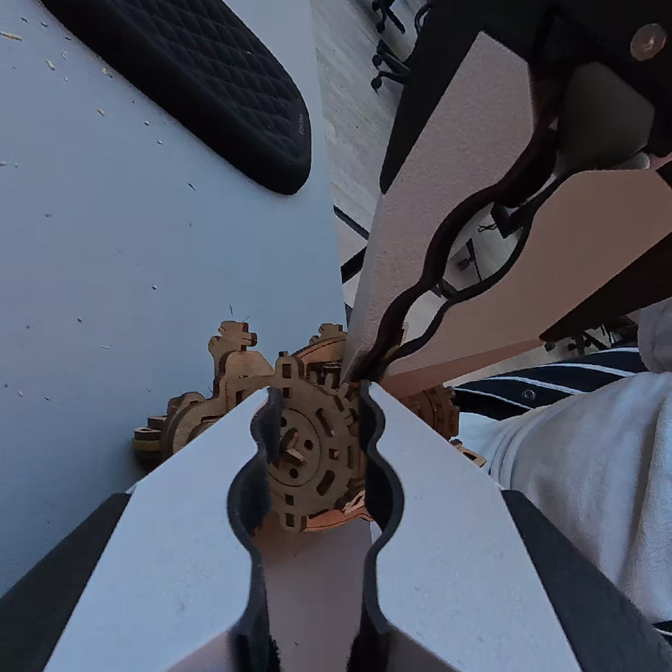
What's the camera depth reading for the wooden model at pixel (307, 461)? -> It's 14.9 cm away.
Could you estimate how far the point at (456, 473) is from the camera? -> Roughly 9.6 cm.
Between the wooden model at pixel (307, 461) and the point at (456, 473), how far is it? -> They're about 6.2 cm apart.
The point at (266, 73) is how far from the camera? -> I'd estimate 37.3 cm.
